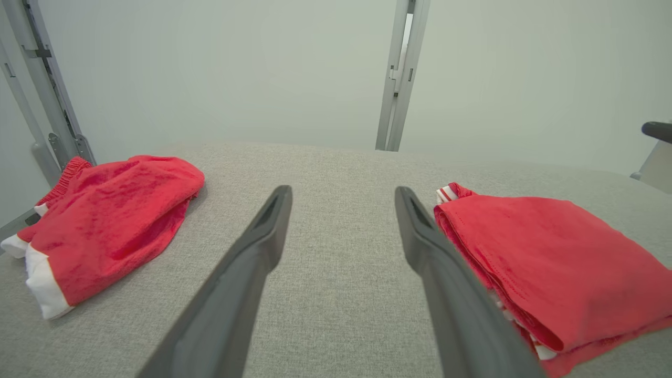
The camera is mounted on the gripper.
**Question:** Range to the spot at pixel x=463, y=200, in meters? Format: JSON
**Answer:** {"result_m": 0.299}

**Question:** Range to the spot at pixel x=431, y=129, in meters? Format: JSON
**Answer:** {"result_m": 0.823}

**Question:** Range to the spot at pixel x=348, y=301, in meters? Format: JSON
**Answer:** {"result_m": 0.227}

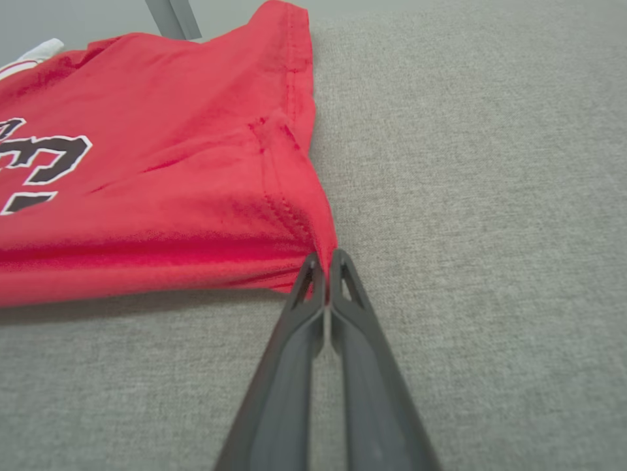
**Question:** Range to the spot at pixel x=562, y=140, in meters? Format: JSON
**Answer:** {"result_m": 0.154}

**Question:** Range to the spot at pixel x=62, y=335, in meters? Format: JSON
**Answer:** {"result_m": 0.127}

**Question:** Range to the spot at pixel x=571, y=59, in meters? Format: JSON
**Answer:** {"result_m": 0.198}

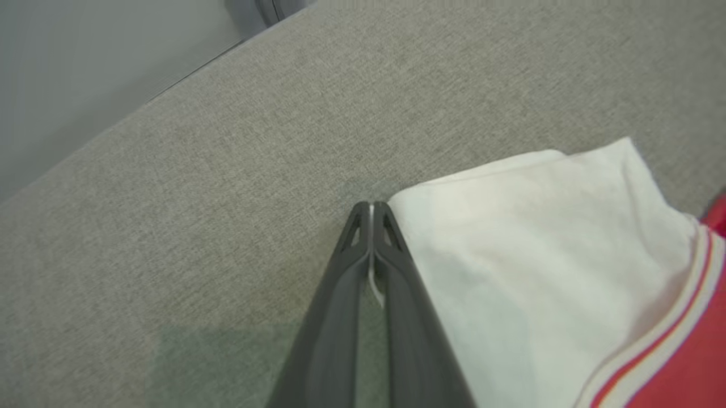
**Question:** Range to the spot at pixel x=523, y=111, in meters? Format: JSON
**Answer:** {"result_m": 0.127}

**Question:** Range to the spot at pixel x=209, y=347, in meters? Format: JSON
**Answer:** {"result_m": 0.105}

**Question:** Range to the spot at pixel x=456, y=339, in meters? Format: JSON
**Answer:** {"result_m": 0.103}

